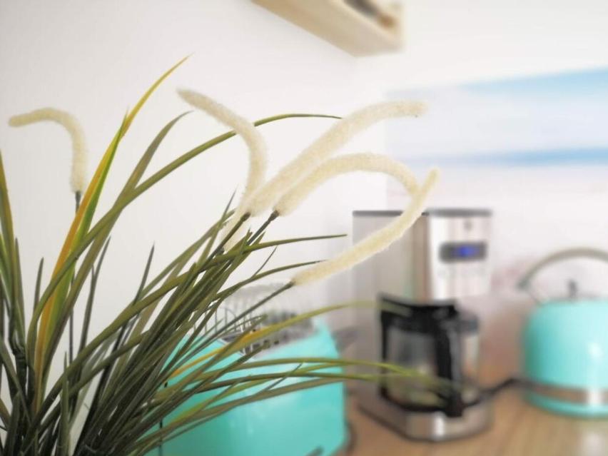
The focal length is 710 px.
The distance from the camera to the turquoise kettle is 1090 millimetres.
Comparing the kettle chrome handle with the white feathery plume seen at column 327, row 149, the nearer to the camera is the white feathery plume.
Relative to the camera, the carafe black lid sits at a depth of 1038 millimetres.
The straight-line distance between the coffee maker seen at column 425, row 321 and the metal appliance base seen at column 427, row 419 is 139 millimetres.
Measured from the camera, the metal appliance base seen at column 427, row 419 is 1014 millimetres away.
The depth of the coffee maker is 1031 millimetres.
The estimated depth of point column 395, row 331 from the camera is 1067 millimetres.
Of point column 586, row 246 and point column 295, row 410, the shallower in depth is point column 295, row 410.
